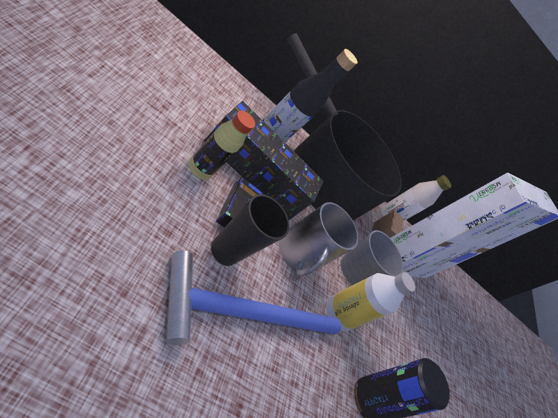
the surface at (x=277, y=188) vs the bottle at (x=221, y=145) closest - The bottle at (x=221, y=145)
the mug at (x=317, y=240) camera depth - 61.6 cm
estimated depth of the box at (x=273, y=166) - 66.6 cm
